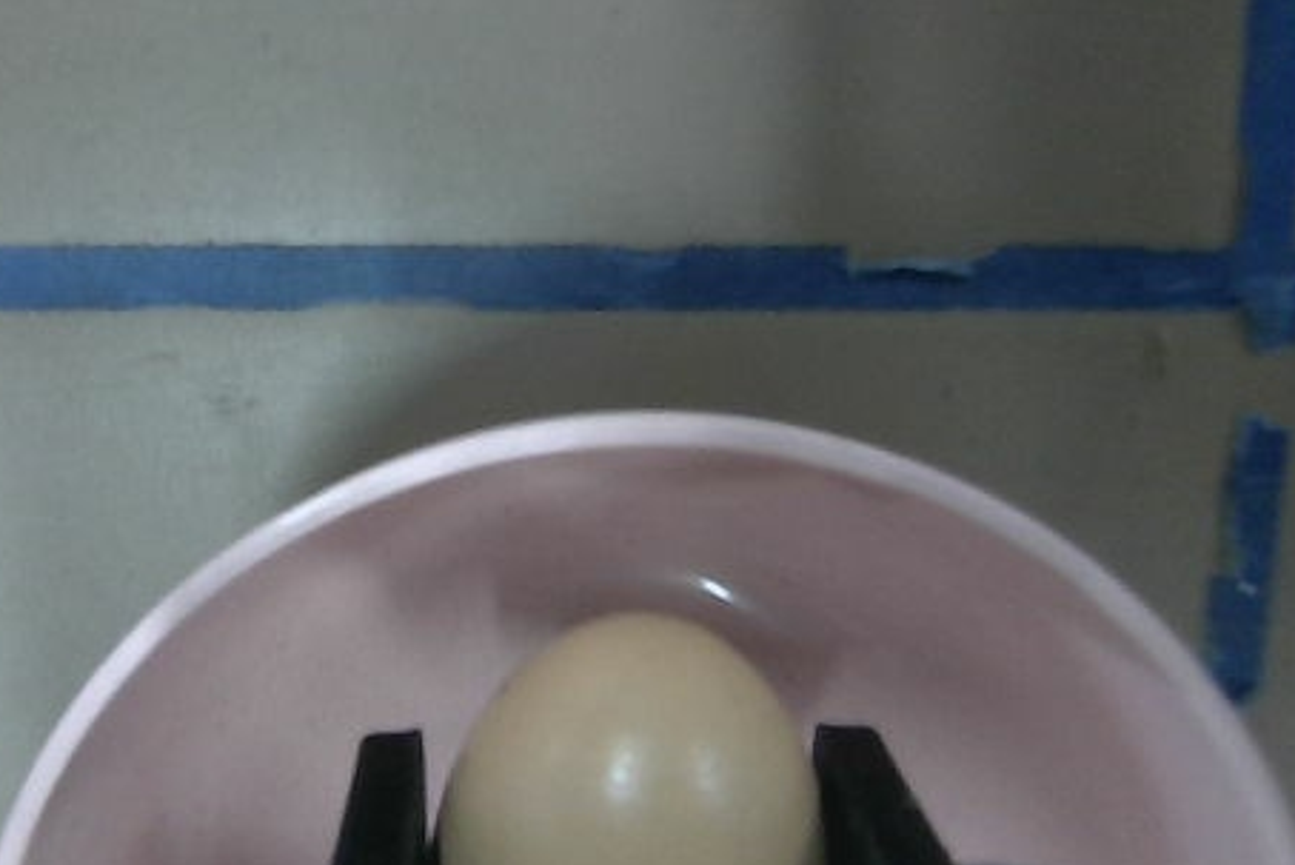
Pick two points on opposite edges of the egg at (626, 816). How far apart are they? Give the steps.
Physical span ≈ 4.0 cm
Edge pixels: (440, 816), (817, 816)
Apparent span = 817 - 440 = 377 px
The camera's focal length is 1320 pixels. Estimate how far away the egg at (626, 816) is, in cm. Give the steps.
Distance from the camera = focal length · physical span / apparent span = 1320 · 4.0 / 377 = 14.0 cm
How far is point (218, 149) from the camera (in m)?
0.200
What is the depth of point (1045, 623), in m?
0.164
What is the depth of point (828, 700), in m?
0.199
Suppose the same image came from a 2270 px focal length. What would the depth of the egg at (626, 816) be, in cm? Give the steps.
Distance from the camera = focal length · physical span / apparent span = 2270 · 4.0 / 377 = 24.1 cm
